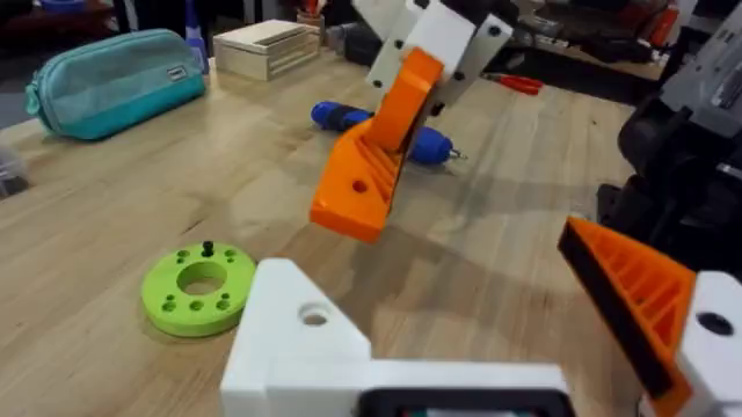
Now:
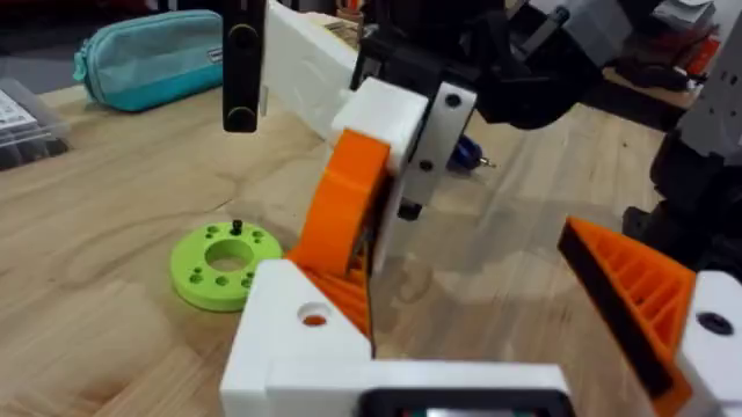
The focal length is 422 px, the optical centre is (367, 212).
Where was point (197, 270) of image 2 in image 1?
[170, 297]
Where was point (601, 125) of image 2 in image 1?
[569, 105]
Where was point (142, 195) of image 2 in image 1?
[108, 225]
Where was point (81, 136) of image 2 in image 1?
[40, 170]
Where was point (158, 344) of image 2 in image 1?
[135, 378]
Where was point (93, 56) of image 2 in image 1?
[45, 87]
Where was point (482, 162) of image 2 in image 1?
[454, 155]
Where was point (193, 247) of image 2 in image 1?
[164, 274]
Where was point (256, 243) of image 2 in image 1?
[229, 263]
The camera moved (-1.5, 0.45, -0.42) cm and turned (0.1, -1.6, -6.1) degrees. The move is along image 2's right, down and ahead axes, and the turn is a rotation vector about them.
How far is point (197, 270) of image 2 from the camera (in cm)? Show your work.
Same point in image 1: (170, 297)
Lens distortion: small
Without the rotation = (170, 297) rotated by (-0.1, 1.6, 6.1) degrees = (176, 276)
Parallax in x = 176 - 197 = -21 px
Pixels from centre = 176 - 367 = -191 px
Depth = (focal length · move right - pixels from centre · move ahead) / parallax = (422 · (-1.5) - (-191) · (-0.42)) / (-21) = (-633 - 80.22) / (-21) = -713.22 / (-21) = 34.0 cm
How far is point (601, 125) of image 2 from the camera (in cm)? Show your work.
Same point in image 1: (569, 105)
Lens distortion: small
Without the rotation = (569, 105) rotated by (-0.1, 1.6, 6.1) degrees = (594, 127)
Parallax in x = 594 - 601 = -7 px, too small to triangulate
Depth by eye ≈ 81.0 cm
